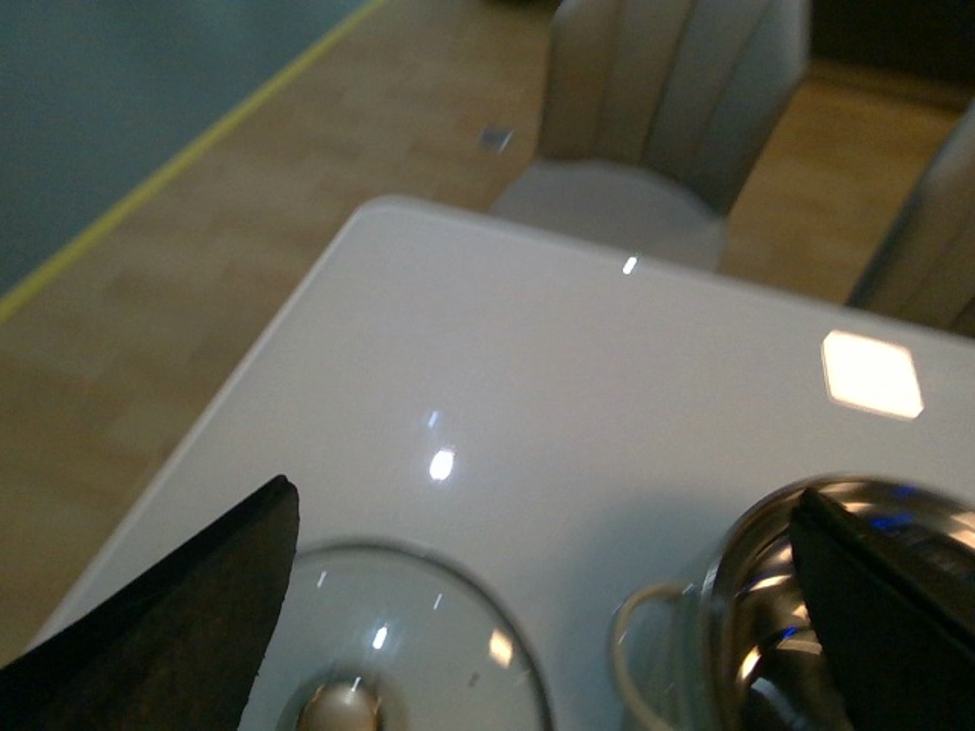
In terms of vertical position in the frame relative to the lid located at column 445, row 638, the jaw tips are further up.
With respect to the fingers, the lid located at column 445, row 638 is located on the left.
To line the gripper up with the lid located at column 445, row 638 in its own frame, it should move 35 millimetres to the left and 270 millimetres down.
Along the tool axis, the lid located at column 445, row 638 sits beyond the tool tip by 173 millimetres.
